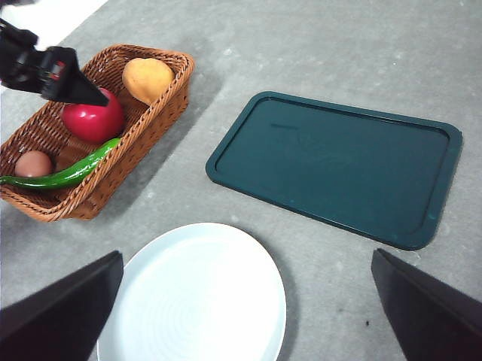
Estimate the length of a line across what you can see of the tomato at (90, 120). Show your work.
True size ≈ 7.9 cm
Edge pixels: (70, 131), (121, 105)
Apparent size = √((121 − 70)² + (131 − 105)²) = 57 px
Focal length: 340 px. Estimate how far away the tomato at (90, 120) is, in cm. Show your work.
Distance = focal length × true size / apparent size = 340 × 7.9 / 57 = 47.1 cm
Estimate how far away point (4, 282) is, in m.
0.416
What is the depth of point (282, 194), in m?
0.386
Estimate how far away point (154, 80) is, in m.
0.474
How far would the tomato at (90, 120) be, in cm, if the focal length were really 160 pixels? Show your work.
Distance = focal length × true size / apparent size = 160 × 7.9 / 57 = 22.2 cm
